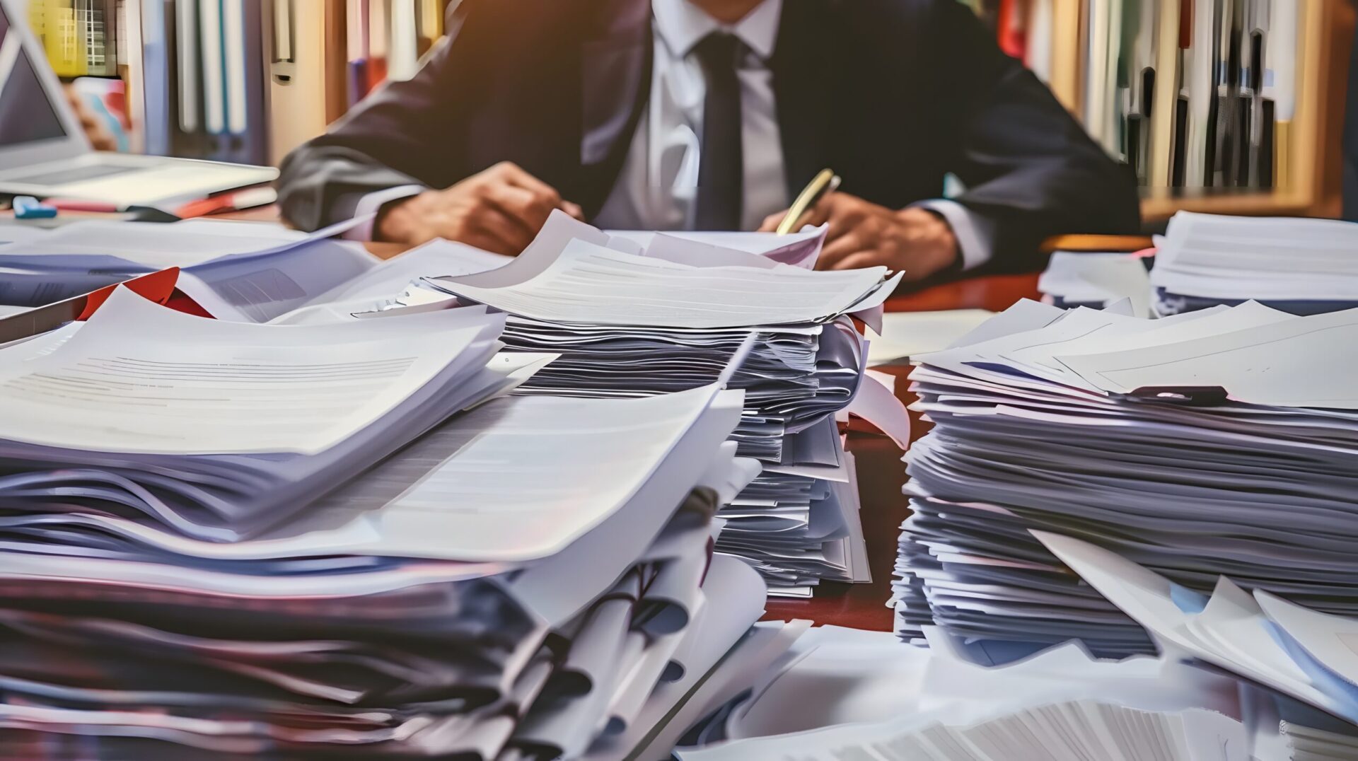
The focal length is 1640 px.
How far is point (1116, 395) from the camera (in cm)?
65.8
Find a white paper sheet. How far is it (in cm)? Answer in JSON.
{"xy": [656, 288], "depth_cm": 85.3}
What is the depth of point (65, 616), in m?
0.511
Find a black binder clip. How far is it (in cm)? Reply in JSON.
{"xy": [1177, 396], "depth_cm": 65.4}
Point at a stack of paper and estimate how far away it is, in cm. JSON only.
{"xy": [693, 346], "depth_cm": 74.6}
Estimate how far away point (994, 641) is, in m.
0.662
